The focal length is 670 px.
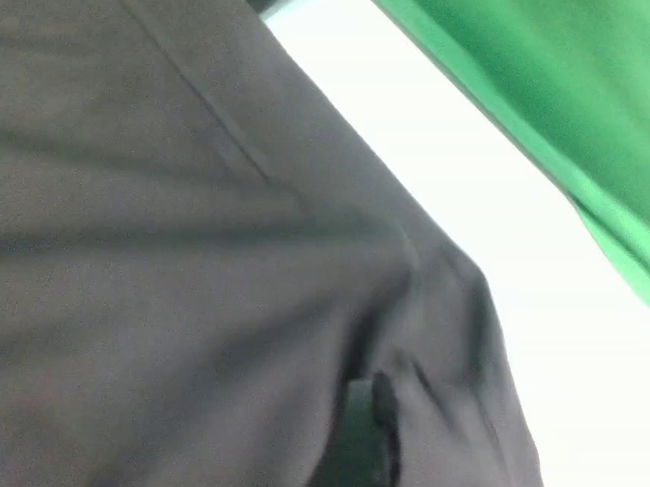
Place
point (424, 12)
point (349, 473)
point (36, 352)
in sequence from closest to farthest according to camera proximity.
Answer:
point (349, 473), point (36, 352), point (424, 12)

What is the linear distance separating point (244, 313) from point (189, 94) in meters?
0.10

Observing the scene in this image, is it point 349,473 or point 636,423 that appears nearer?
point 349,473

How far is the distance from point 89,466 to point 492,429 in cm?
16.5

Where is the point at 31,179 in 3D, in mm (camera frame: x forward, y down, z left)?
(267, -25, 115)

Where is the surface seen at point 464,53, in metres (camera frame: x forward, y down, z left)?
(0.328, -0.092, -0.067)

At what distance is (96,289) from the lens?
26.5cm

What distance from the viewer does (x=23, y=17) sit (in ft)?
0.92

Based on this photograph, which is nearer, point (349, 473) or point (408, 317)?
point (349, 473)

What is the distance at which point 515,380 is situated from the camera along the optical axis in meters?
0.30

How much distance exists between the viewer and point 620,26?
0.26 metres

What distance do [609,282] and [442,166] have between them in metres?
0.10

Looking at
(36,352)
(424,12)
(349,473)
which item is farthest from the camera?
(424,12)

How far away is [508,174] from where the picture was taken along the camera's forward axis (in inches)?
12.71

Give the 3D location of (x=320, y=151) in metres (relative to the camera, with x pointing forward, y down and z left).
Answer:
(0.301, -0.041, 0.002)

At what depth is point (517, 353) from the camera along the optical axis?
0.30m

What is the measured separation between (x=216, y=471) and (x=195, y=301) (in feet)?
0.22

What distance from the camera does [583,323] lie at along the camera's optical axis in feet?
1.02

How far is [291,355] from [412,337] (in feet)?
0.17

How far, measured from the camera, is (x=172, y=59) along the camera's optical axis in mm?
296

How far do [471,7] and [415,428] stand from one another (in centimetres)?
18.9

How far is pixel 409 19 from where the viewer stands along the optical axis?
332 millimetres
